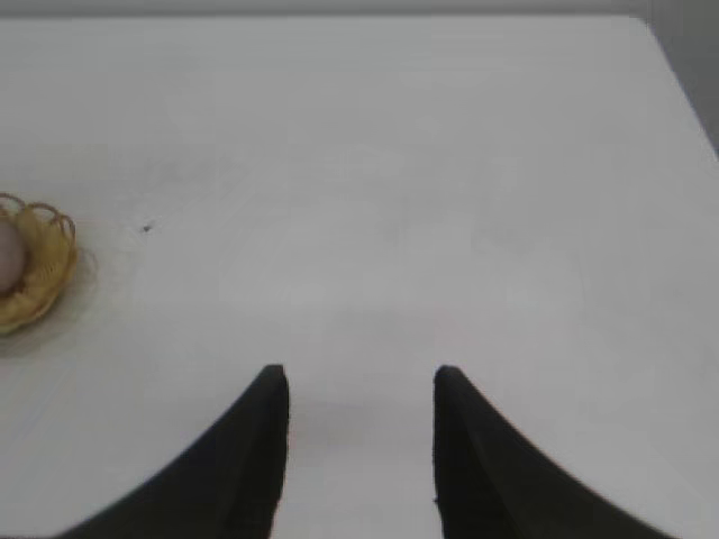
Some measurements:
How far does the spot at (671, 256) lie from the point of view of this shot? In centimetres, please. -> 41.6 centimetres.
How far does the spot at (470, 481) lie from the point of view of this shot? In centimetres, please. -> 9.1 centimetres.
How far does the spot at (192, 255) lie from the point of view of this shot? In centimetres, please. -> 42.7 centimetres.
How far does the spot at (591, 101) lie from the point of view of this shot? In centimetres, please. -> 52.9 centimetres.
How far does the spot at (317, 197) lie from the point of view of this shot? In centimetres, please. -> 46.0 centimetres.
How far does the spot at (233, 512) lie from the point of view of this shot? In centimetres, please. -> 7.4 centimetres.
